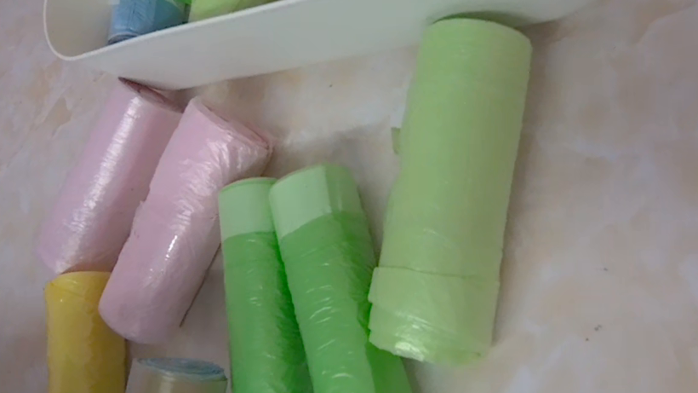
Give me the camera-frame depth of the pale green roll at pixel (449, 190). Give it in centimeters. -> 23.6 centimeters.
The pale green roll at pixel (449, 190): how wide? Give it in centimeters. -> 5.0 centimeters.
